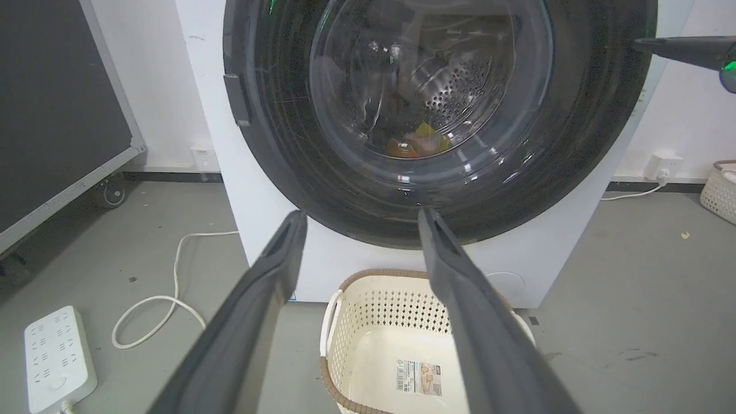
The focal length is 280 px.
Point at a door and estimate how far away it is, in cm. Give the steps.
Location: (276, 143)
Edge pixels: (237, 125), (624, 125)
Apparent size = 624 - 237 = 387 px
Real size ~ 47.9 cm
Depth = focal length * real size / apparent size = 280 * 47.9 / 387 = 34.7 cm
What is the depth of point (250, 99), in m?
0.347
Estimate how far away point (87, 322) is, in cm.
60.0
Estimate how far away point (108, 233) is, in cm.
85.9
